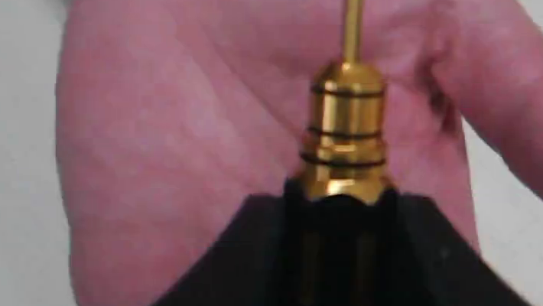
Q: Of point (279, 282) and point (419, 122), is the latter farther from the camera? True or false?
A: True.
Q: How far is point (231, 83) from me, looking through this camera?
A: 146 millimetres.
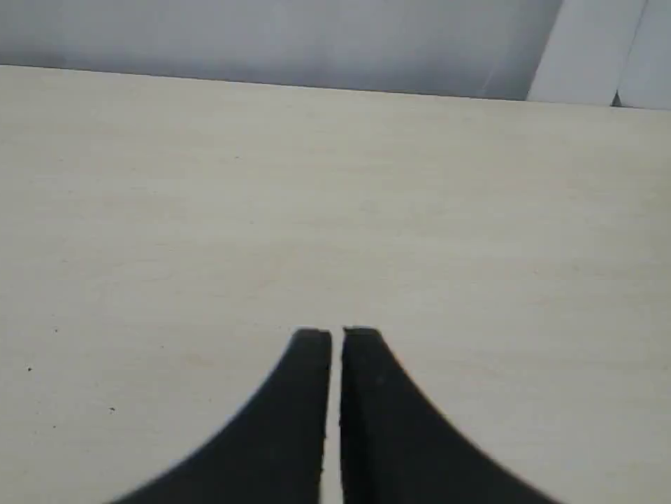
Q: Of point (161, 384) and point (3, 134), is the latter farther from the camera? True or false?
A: True.
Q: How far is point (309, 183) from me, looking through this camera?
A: 530 millimetres.
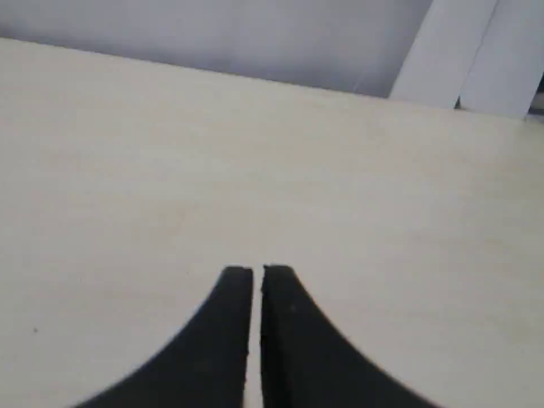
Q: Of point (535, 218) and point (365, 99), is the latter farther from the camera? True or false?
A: True.
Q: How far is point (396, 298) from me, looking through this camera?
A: 405 millimetres.
